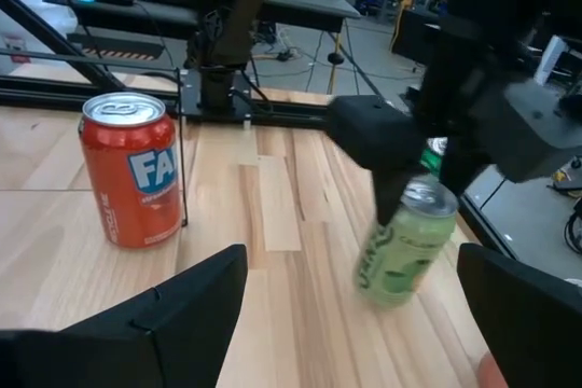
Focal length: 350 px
If you trim the photo inward from its right edge, which gets cut off first, the orange-red can at pixel 126,129 or the green can at pixel 404,244?
[a] the orange-red can
[b] the green can
[b]
A bar sliding in from the left side of the image would reach which one last, the orange-red can at pixel 126,129 or the green can at pixel 404,244?
[a] the green can
[b] the orange-red can
[a]
Scanning this photo from bottom to top, which of the orange-red can at pixel 126,129 or the green can at pixel 404,244 do you reach last?
[a] the green can
[b] the orange-red can
[b]
